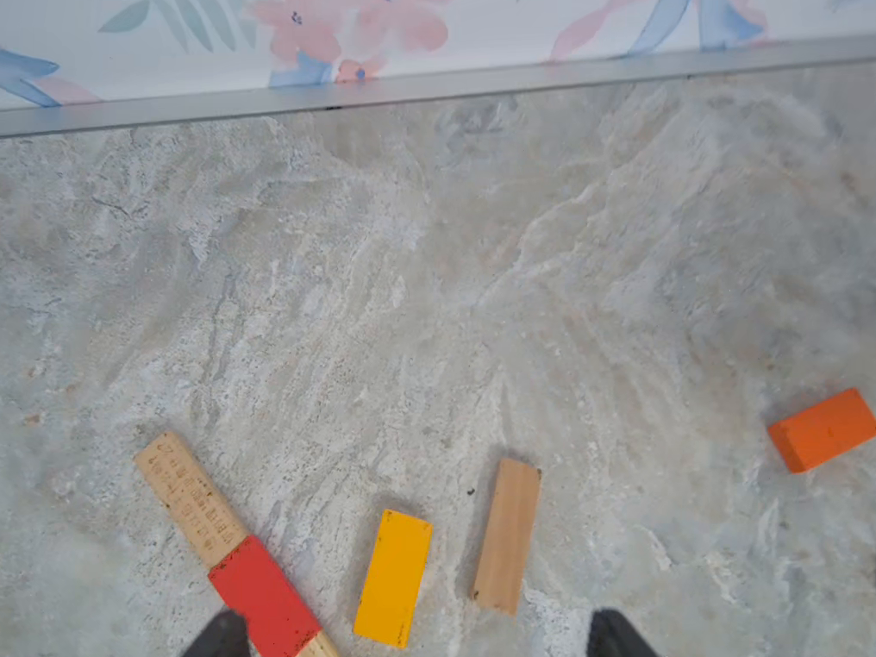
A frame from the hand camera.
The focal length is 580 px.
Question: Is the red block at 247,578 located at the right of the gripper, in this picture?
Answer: No.

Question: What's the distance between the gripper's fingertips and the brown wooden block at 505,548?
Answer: Around 23.9 cm.

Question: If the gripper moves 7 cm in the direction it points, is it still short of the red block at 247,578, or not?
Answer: Yes.

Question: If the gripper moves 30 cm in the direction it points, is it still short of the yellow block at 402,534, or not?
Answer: No.

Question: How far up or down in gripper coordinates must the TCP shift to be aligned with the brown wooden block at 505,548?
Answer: 16.7 cm down.

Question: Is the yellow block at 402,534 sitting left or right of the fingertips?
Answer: Left.

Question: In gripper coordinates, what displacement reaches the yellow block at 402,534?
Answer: 1.1 cm left, 15.9 cm down and 16.6 cm forward.

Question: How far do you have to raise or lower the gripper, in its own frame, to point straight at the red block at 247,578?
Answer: 16.9 cm down.

